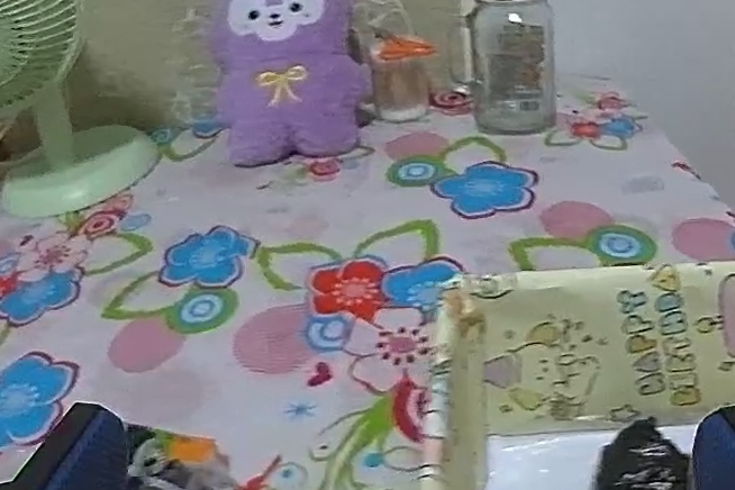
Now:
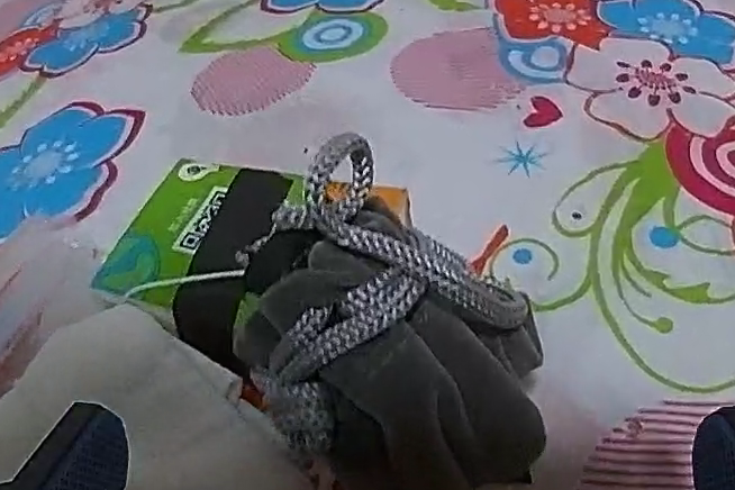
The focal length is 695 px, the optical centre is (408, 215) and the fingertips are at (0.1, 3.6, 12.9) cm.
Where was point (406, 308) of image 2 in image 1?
out of view
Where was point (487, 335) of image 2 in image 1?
out of view
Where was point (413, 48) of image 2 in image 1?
[250, 323]
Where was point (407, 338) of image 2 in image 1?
out of view
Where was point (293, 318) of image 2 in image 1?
out of view
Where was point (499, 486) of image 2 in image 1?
out of view
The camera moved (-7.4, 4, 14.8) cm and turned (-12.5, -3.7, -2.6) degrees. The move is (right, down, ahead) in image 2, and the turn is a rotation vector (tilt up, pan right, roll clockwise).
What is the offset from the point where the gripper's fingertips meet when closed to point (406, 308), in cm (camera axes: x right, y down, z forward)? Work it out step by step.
Same point in image 1: out of view, so can't triangulate
Depth by eye ≈ 11.3 cm
Right of the camera = (x − centre x) × depth / focal length = (406 − 408) × 11.3 / 695 = 0.0 cm
Down from the camera = (y − centre y) × depth / focal length = (308 − 215) × 11.3 / 695 = 1.5 cm
Offset = (right, down, depth) − fingertips = (0.0, 1.5, 11.3) − (0.1, 3.6, 12.9) = (-0.1, -2.1, -1.6) cm
Is that point where the fingertips would close? no
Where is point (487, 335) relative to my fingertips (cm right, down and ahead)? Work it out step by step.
Same point in image 1: out of view, so can't triangulate
Depth by eye ≈ 12.4 cm
Right of the camera = (x − centre x) × depth / focal length = (487 − 408) × 12.4 / 695 = 1.4 cm
Down from the camera = (y − centre y) × depth / focal length = (335 − 215) × 12.4 / 695 = 2.1 cm
Offset = (right, down, depth) − fingertips = (1.4, 2.1, 12.4) − (0.1, 3.6, 12.9) = (1.3, -1.5, -0.5) cm
Is that point where the fingertips would close? maybe
